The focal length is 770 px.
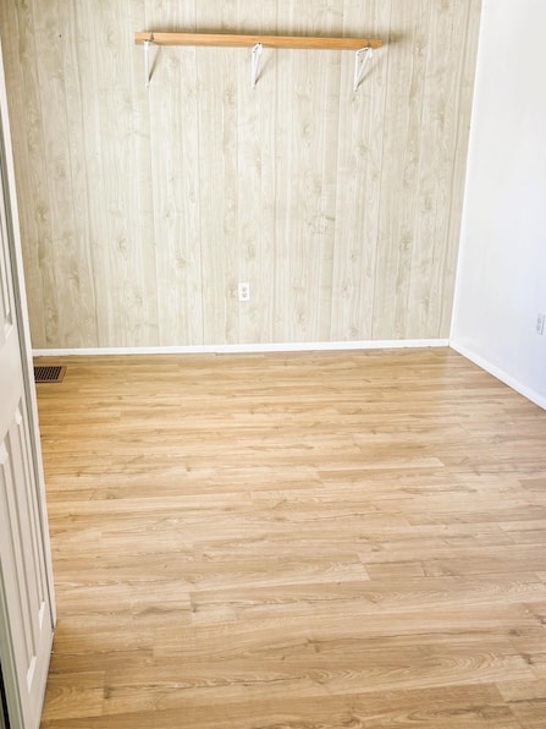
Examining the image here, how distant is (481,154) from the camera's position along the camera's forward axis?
5140mm

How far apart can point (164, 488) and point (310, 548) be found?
0.78 meters

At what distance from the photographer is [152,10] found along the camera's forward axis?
4787mm

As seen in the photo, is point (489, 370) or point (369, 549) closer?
point (369, 549)

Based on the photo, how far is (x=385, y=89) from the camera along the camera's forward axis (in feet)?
16.8

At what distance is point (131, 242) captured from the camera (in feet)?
16.6

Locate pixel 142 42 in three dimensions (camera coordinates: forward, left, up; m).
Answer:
(4.78, 0.79, 1.93)

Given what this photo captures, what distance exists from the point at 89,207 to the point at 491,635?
373 cm

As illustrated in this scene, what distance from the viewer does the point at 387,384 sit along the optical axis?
15.4 ft

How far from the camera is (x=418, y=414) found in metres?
4.22

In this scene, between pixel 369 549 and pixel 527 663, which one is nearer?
pixel 527 663

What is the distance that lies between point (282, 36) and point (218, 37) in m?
0.47

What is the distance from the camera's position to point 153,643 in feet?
7.31

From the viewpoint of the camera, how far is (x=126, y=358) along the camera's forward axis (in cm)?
518

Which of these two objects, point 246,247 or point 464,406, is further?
point 246,247

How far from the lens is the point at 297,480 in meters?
3.37

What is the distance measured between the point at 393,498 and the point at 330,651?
3.56 feet

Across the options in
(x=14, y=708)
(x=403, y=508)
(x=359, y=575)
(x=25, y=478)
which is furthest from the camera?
(x=403, y=508)

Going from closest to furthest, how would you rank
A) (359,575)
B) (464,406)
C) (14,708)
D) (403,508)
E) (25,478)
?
(14,708) < (25,478) < (359,575) < (403,508) < (464,406)

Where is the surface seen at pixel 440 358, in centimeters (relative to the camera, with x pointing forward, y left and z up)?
(530, -114, 3)

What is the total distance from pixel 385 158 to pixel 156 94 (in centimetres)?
153

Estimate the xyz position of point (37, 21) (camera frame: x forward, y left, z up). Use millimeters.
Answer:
(4696, 1398, 2019)

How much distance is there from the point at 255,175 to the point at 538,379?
7.19 ft
